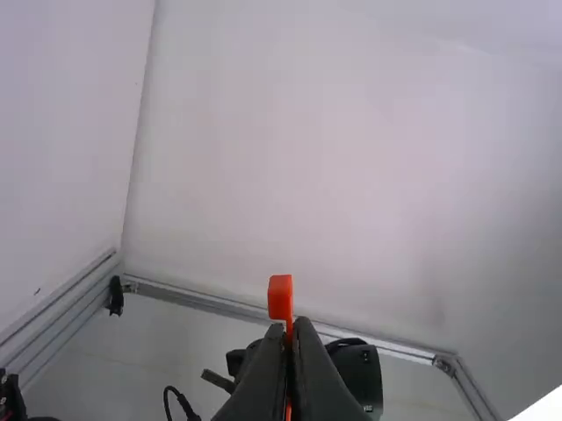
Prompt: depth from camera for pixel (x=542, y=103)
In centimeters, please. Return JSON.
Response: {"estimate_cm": 84.0}

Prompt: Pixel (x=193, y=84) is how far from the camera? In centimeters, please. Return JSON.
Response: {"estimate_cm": 82.2}

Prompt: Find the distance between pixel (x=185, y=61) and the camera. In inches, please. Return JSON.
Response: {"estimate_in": 31.8}

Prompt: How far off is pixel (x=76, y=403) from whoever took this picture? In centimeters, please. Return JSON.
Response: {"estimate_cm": 108.9}

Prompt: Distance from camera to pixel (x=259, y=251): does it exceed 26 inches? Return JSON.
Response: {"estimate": true}

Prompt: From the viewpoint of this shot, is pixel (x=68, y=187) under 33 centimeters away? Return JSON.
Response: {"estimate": false}

